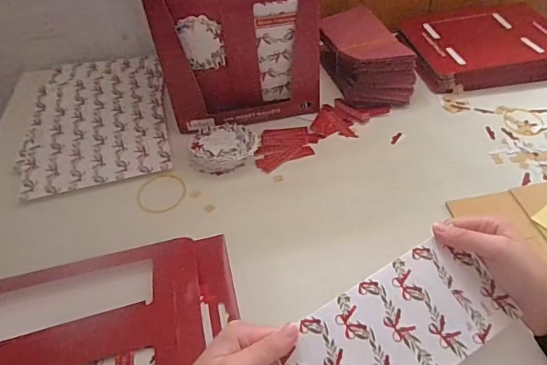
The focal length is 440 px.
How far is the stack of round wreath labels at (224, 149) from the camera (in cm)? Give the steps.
Opposite edges: (189, 149), (257, 149)
Real size ≈ 8.8 cm
Apparent size = 257 - 189 = 68 px
Distance from the camera = focal length * real size / apparent size = 440 * 8.8 / 68 = 56.9 cm
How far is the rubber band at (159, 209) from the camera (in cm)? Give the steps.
Opposite edges: (136, 194), (186, 194)
Real size ≈ 6.0 cm
Apparent size = 186 - 136 = 50 px
Distance from the camera = focal length * real size / apparent size = 440 * 6.0 / 50 = 52.8 cm
